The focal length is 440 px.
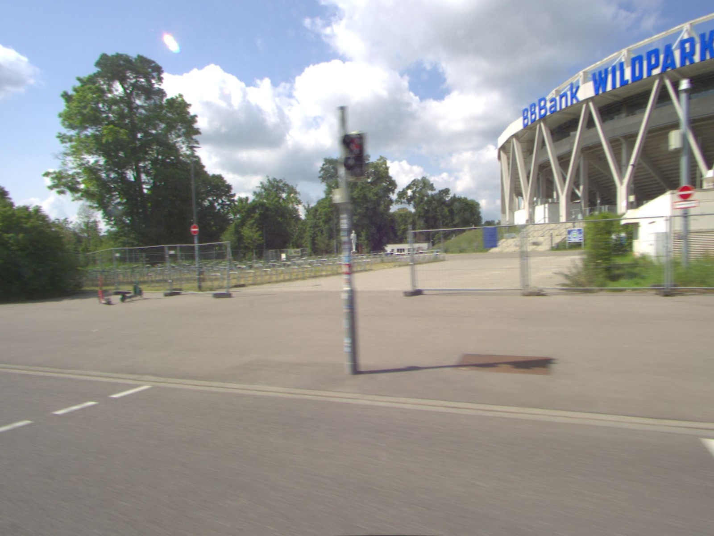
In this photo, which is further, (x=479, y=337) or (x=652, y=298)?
(x=652, y=298)

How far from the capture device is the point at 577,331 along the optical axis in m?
7.73

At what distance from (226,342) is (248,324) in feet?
6.46

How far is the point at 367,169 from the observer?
5.63 m

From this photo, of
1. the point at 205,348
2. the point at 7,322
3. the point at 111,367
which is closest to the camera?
the point at 111,367

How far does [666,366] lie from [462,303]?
6.56 metres

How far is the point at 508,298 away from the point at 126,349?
31.0 feet

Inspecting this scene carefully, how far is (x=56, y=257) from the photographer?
19860mm

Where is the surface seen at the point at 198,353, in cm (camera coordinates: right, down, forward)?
(-277, 145, 788)

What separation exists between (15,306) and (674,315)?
20836 mm

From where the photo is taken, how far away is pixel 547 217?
7221cm

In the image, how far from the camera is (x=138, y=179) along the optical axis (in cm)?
4652

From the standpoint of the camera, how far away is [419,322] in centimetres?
960

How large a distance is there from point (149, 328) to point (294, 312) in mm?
3517

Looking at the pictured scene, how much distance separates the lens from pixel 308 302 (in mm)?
14220

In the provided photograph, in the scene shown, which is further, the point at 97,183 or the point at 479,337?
the point at 97,183

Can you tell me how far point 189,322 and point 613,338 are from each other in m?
9.54

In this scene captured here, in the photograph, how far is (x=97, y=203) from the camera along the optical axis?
5188 centimetres

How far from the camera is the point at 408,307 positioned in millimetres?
11809

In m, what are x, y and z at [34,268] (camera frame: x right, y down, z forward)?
(-13.85, 0.04, 19.88)

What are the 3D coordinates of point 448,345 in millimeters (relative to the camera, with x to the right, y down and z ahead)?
(1554, 1255, 7281)

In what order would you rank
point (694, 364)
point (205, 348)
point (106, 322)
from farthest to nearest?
point (106, 322), point (205, 348), point (694, 364)

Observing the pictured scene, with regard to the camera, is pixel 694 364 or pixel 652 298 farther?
pixel 652 298
